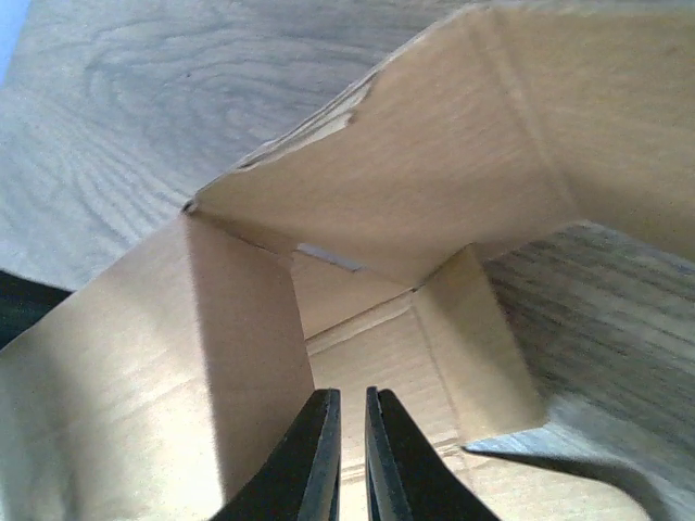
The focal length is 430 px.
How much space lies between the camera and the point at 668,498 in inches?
4.54

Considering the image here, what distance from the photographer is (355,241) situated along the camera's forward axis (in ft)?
0.389

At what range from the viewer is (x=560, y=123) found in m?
0.082

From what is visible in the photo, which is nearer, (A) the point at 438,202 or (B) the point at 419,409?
(A) the point at 438,202

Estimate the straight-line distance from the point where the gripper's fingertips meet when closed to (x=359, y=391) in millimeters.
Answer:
78

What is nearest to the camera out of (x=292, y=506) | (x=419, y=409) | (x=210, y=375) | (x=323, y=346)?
(x=292, y=506)

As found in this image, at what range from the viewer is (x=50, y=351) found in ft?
0.369

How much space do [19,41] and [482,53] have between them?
61.1 cm

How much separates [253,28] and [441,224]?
0.197m

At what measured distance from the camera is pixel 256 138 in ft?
0.757

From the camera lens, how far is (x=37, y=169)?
1.294ft

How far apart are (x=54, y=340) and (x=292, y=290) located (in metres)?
0.064

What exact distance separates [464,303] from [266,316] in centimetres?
7.2

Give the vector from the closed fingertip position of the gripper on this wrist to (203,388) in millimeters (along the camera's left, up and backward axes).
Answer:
(28, 11, 16)

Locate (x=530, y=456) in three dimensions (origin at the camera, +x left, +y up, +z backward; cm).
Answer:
(-5.9, -6.3, -13.5)

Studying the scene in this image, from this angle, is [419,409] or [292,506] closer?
[292,506]

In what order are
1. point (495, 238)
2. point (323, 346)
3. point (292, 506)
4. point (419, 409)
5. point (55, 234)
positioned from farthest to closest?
1. point (55, 234)
2. point (323, 346)
3. point (419, 409)
4. point (495, 238)
5. point (292, 506)

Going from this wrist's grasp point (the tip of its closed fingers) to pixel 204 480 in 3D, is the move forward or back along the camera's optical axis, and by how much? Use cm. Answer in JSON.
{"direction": "back", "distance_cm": 1.8}

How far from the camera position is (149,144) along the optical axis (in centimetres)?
29.1

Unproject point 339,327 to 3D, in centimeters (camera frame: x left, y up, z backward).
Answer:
(0.3, -2.8, -17.9)

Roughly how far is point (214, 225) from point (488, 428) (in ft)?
0.357

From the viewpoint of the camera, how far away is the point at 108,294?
0.099m

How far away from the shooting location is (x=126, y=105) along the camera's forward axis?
1.044 ft

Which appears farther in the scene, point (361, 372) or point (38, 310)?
point (361, 372)

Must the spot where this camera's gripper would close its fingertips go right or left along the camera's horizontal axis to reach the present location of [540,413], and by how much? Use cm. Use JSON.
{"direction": "right", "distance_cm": 5.8}

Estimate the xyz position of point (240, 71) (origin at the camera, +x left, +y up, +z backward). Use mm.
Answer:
(62, 112, -248)
